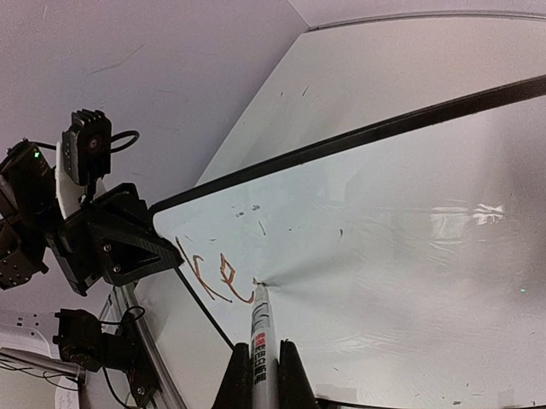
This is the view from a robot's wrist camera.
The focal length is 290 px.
- depth to the marker at (263, 336): 4.0 in
- the point at (387, 312) range from camera: 5.4 in
- the point at (78, 160) z distance from camera: 7.3 in
- point-to-point distance the point at (158, 329)–the point at (368, 190): 18.9 in
- the point at (128, 196) or the point at (380, 259) in front: The point at (380, 259)
- the point at (455, 266) depth: 4.2 in
- range offset the point at (158, 329) behind the point at (368, 190): 14.0 in
- distance from the marker at (263, 336) to the point at (128, 196): 7.4 in
